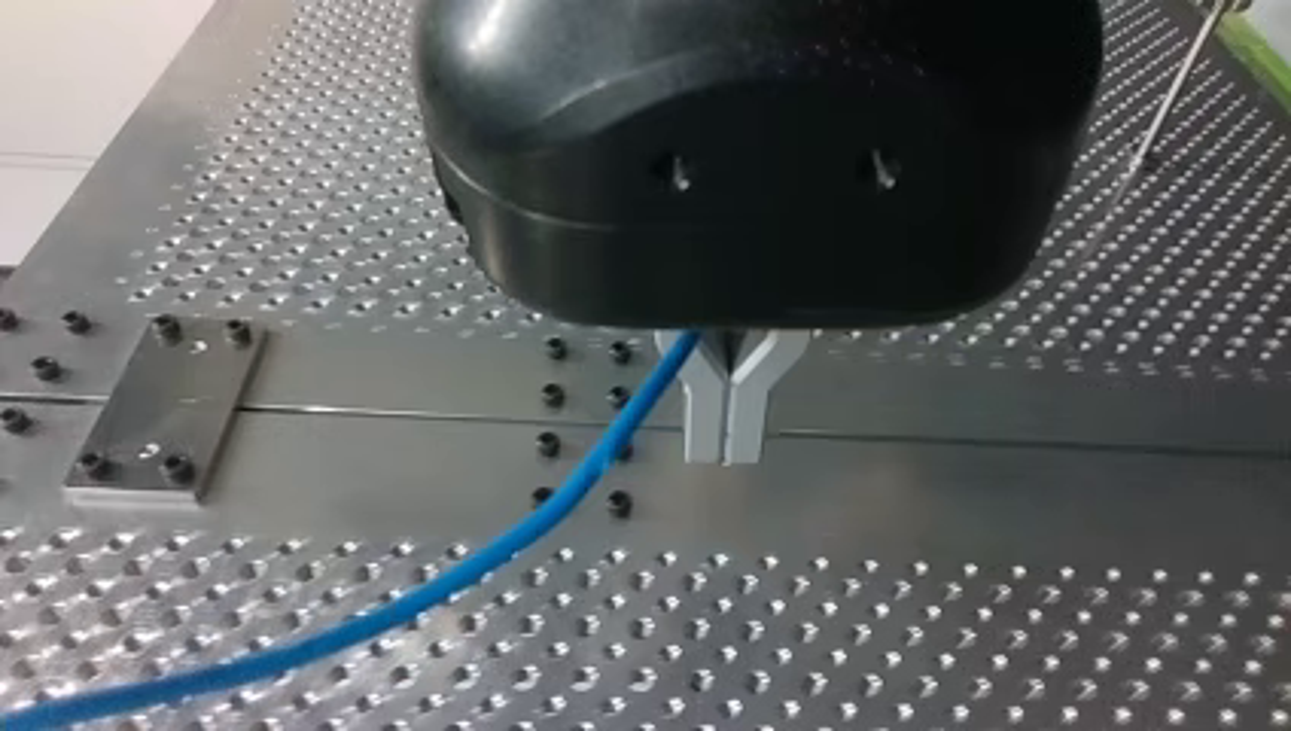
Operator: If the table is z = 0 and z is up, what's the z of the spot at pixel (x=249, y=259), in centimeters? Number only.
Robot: 0.0
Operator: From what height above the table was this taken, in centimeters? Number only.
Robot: 29.4
